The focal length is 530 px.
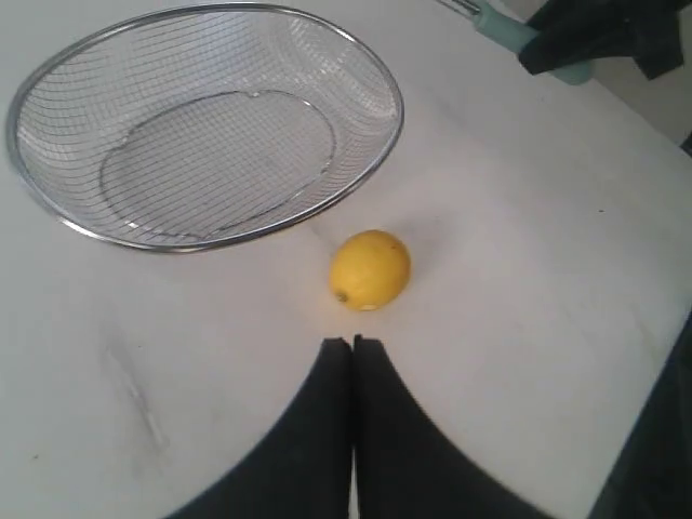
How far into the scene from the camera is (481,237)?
1.582 feet

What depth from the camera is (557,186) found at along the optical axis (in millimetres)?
559

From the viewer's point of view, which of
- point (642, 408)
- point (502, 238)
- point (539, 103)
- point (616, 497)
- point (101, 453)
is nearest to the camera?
point (101, 453)

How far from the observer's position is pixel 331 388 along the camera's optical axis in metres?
0.092

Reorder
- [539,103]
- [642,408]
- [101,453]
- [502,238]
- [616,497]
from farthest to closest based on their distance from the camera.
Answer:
1. [539,103]
2. [502,238]
3. [642,408]
4. [616,497]
5. [101,453]

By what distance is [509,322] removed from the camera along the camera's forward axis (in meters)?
0.433

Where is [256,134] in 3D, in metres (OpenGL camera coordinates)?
(-0.077, 0.088, -0.464)

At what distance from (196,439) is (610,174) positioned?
51.5 cm

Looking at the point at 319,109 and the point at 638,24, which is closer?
the point at 638,24

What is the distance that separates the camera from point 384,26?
657 mm

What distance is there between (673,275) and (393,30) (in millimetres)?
411

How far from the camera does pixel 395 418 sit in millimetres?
83

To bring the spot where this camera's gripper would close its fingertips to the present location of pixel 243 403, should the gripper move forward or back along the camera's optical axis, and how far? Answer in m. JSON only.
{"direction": "forward", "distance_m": 0.216}

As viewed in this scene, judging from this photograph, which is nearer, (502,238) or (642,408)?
(642,408)

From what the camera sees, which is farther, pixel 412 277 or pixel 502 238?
pixel 502 238

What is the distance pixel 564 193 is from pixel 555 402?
0.793 ft

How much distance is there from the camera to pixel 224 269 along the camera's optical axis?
1.270 feet

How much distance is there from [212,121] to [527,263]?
30.3cm

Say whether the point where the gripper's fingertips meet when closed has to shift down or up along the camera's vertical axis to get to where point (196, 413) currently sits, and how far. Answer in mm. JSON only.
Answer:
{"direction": "down", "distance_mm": 76}

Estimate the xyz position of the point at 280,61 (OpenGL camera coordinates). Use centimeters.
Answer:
(-5.8, 15.7, -48.2)

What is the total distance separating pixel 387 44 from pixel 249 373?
439 mm

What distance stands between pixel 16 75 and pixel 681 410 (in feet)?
1.942

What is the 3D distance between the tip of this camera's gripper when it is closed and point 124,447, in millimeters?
242

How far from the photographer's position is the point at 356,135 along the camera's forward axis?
478mm

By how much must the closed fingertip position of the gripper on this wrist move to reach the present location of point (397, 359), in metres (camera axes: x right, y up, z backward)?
(0.036, -0.058, -0.265)

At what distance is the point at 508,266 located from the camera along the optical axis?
0.470 m

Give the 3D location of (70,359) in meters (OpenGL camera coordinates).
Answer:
(-0.165, -0.075, -0.324)
